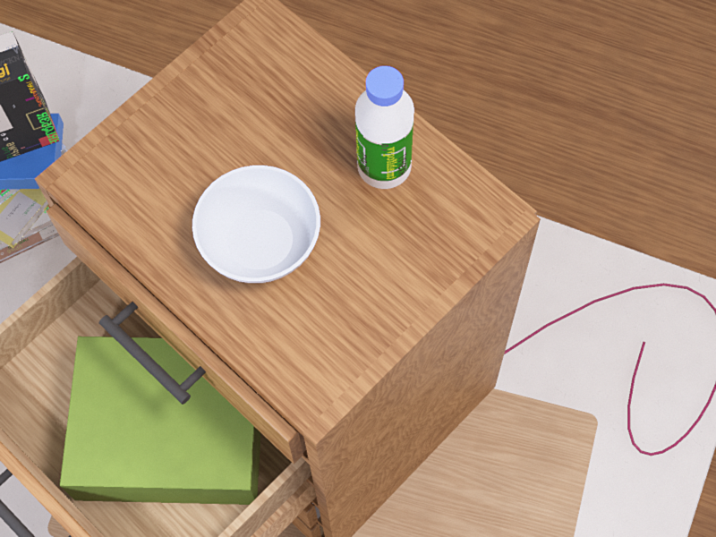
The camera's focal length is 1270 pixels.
**Please tell me the depth of the box located at column 153, row 432 as seen from the camera. Reply in plain English.**
The box located at column 153, row 432 sits 1.19 meters from the camera.

**How far is it from the surface at column 38, row 190 over to the box located at column 153, row 432? Reply in plain English.**
From the surface at column 38, row 190 to the box located at column 153, row 432 it is 0.58 meters.

**Tell me if the bottle located at column 384, row 129 is farther away than the surface at column 15, row 492.**
No.

**What's the depth to the bowl located at column 256, row 224? Reply in plain English.**
From the viewpoint of this photo, the bowl located at column 256, row 224 is 1.13 meters away.

**So how far away from us is the surface at column 21, row 432 in this picture? Reply in plain English.**
Relative to the camera, the surface at column 21, row 432 sits at a depth of 1.26 meters.

**Need the camera-distance difference: the surface at column 38, row 190 minus the surface at column 444, row 348. Reply in plain English.**
Seen from the camera, the surface at column 38, row 190 lies further off than the surface at column 444, row 348 by about 0.47 meters.

**What distance separates the surface at column 427, row 108 from the camera? Reply in plain English.**
The distance from the camera to the surface at column 427, row 108 is 2.55 meters.

